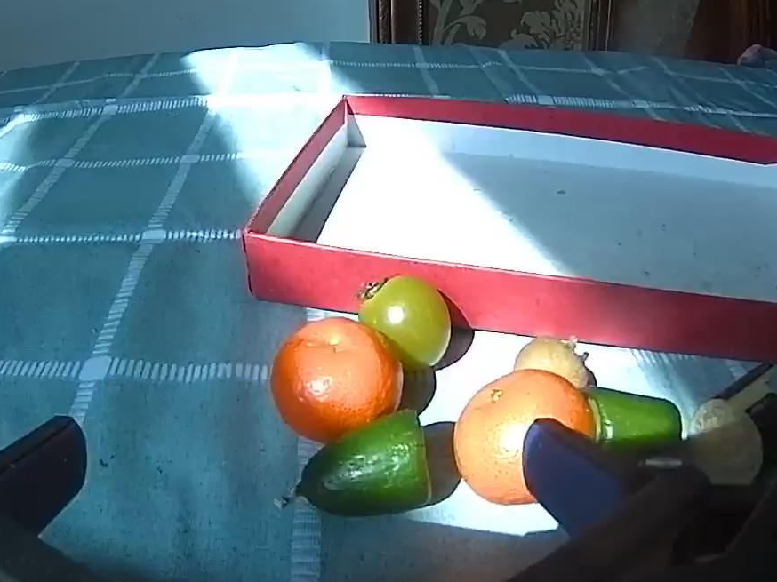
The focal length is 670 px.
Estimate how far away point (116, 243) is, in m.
0.343
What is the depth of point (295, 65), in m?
0.605
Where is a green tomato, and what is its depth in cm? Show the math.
Pixel: (404, 310)
Edges: (375, 282), (444, 353)
Size in pixels = sqrt((444 - 375)^2 + (353 - 282)^2) = 99 px
True size: about 3.7 cm
Distance from the camera = focal length * true size / size in pixels = 670 * 3.7 / 99 = 25.0 cm
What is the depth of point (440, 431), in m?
0.225
